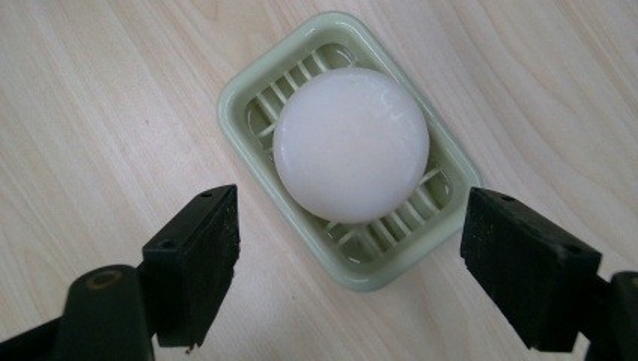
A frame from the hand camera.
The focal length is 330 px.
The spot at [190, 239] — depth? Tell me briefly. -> That's 6.9 centimeters.
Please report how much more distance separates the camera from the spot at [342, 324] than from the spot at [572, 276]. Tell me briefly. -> Around 12.2 centimeters, I think.
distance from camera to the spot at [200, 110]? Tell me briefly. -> It's roughly 19.0 centimeters from the lens.
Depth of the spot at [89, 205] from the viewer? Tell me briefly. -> Around 19.1 centimeters.
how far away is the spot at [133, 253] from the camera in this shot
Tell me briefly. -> The depth is 19.0 centimeters.
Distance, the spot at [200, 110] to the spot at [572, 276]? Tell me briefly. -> Estimated: 18.3 centimeters.
